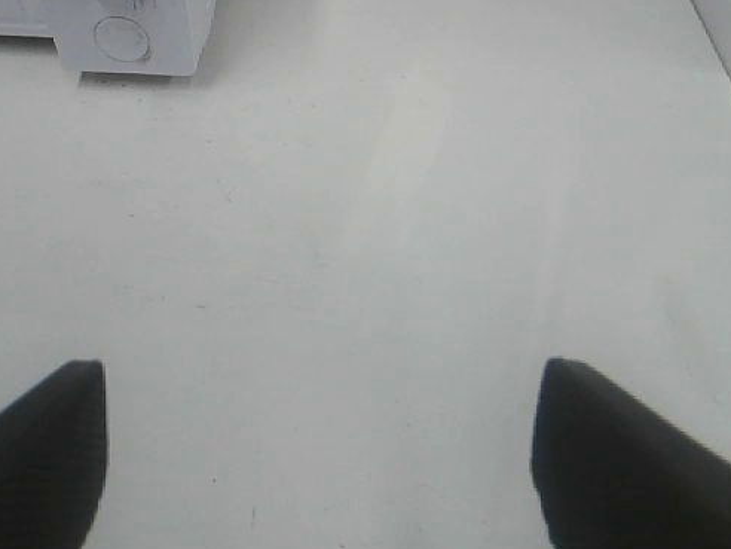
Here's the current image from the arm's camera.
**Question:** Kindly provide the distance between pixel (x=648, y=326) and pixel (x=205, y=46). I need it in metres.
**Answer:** ~0.362 metres.

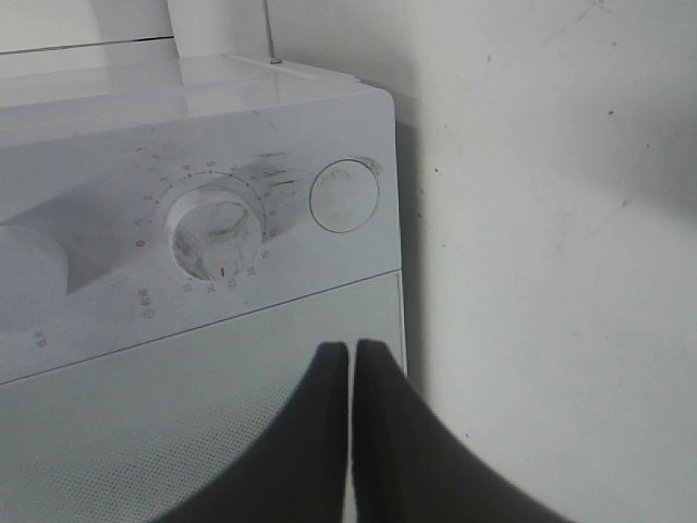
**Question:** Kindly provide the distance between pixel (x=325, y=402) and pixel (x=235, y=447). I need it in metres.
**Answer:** ~0.214 metres.

